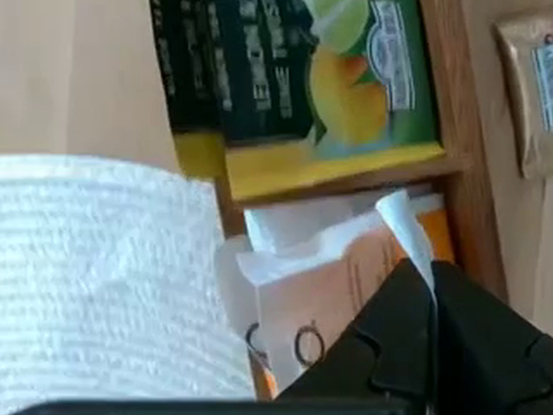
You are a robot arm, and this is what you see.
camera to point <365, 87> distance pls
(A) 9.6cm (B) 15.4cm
B
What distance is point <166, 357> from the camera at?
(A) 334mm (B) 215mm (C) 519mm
B
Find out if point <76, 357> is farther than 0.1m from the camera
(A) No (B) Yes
B
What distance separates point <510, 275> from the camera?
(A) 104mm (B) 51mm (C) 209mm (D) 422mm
C
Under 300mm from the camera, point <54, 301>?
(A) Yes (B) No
A
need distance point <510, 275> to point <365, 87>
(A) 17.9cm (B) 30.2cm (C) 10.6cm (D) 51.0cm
C
